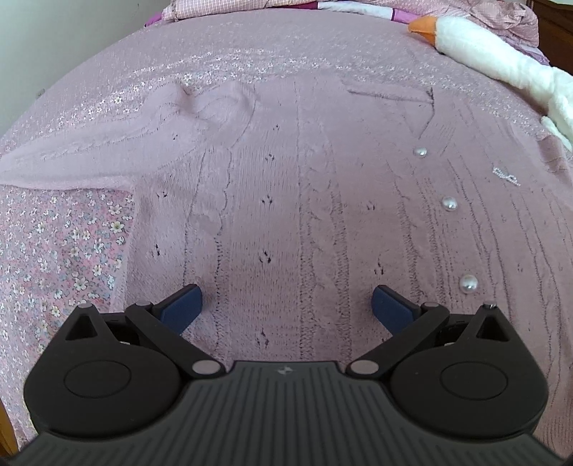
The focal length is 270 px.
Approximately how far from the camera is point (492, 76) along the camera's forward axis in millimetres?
403

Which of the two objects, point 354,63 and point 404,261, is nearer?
point 404,261

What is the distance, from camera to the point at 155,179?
207 mm

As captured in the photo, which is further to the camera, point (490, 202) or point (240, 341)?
point (490, 202)

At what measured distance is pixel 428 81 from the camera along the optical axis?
34.0 cm

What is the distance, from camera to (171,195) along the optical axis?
0.643 ft

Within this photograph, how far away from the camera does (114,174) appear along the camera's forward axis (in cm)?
21.7

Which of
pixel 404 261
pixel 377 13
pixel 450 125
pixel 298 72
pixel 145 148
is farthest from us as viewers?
pixel 377 13

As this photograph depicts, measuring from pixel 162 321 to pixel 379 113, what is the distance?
284 millimetres

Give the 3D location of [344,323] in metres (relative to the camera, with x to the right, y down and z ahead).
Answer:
(0.032, 0.055, 0.144)

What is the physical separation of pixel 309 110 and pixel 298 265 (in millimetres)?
180

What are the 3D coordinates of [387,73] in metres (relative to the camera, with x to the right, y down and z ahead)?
(0.154, -0.236, 0.346)

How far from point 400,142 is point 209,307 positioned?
0.727 ft

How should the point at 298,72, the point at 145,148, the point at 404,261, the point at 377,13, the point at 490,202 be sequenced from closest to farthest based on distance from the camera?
the point at 404,261 < the point at 490,202 < the point at 145,148 < the point at 298,72 < the point at 377,13

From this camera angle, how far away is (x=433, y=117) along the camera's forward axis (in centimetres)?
27.4

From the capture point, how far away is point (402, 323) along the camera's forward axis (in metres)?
0.103

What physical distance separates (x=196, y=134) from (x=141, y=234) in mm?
114

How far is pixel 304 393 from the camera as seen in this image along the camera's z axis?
0.168 ft

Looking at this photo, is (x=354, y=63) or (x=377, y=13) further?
(x=377, y=13)

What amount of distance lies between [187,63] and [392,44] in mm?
437

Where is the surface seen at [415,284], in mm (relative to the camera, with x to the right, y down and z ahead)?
(82, 37, 155)

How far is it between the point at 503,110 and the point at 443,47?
0.280 meters

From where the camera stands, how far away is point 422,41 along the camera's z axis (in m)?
0.527
